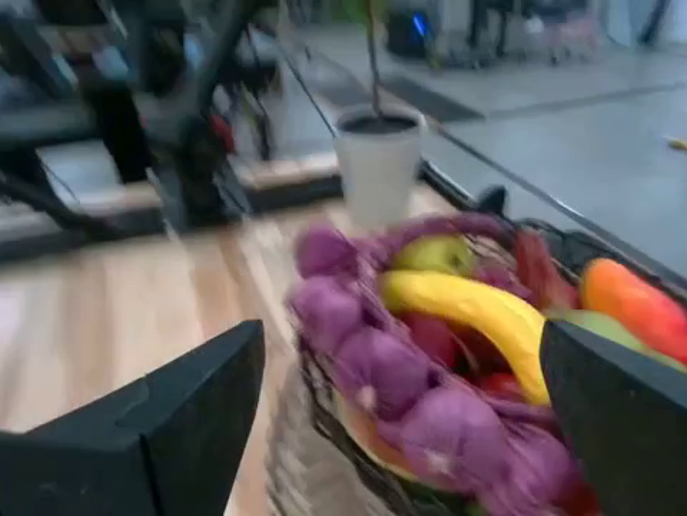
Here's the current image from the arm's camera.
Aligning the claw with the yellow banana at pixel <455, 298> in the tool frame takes 5.7 cm right and 8.3 cm down.
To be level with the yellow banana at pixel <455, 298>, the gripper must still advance 19.8 cm.
